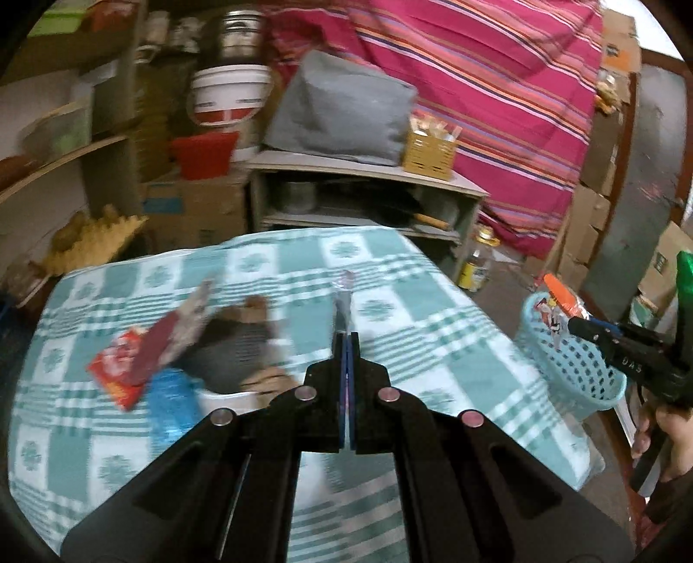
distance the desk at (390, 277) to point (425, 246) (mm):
794
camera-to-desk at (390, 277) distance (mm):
411
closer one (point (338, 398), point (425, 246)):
point (338, 398)
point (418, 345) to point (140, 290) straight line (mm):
404
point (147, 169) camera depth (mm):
626
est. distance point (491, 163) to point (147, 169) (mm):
1395
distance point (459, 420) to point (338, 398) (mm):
38
